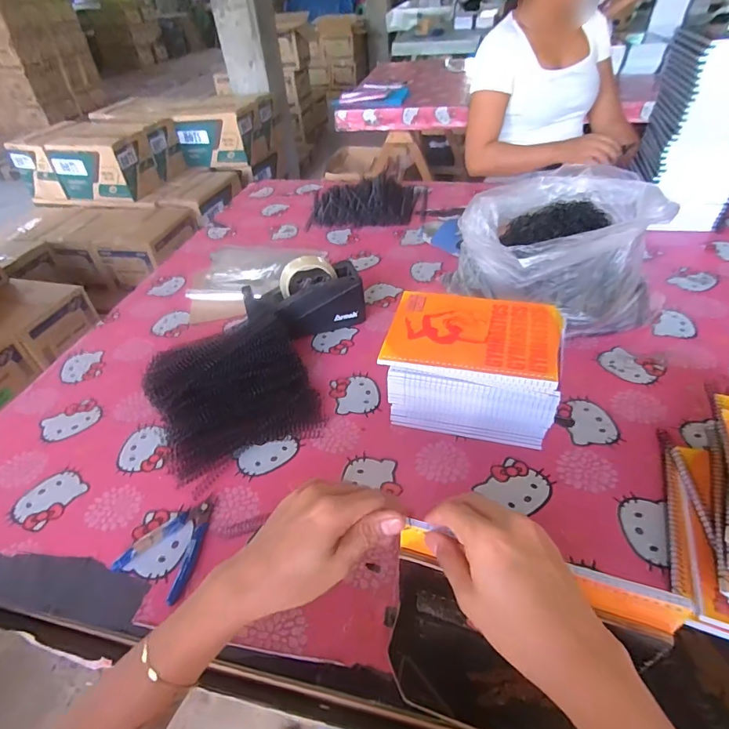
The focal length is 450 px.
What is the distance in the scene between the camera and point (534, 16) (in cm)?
108.8

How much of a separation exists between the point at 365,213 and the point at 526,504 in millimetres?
814

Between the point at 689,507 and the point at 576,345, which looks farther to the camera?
the point at 576,345

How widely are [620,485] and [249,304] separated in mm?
596

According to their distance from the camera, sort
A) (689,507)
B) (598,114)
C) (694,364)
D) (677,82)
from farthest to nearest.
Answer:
(598,114), (677,82), (694,364), (689,507)

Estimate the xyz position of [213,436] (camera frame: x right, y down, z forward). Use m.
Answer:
(-0.209, 0.099, 0.619)

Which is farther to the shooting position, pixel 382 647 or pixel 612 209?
pixel 612 209

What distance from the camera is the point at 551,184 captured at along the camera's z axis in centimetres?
76.5

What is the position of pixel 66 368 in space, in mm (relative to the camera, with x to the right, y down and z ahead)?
(-520, 6, 782)

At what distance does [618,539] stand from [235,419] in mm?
498

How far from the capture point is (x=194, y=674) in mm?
310

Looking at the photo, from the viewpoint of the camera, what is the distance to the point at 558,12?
107.1cm

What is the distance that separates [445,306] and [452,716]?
17.24 inches

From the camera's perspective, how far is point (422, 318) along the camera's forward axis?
22.88 inches

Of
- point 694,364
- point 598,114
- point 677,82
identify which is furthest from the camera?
point 598,114

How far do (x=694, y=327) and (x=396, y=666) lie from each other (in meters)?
0.70

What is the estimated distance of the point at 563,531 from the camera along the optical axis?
0.50 m

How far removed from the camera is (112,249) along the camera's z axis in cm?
245.4

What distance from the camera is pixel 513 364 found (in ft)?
1.65

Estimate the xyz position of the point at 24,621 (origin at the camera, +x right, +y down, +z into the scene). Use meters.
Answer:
(-0.363, 0.274, 0.478)

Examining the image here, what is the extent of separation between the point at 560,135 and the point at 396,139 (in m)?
1.15

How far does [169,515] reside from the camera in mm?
551

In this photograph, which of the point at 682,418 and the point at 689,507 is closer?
the point at 689,507
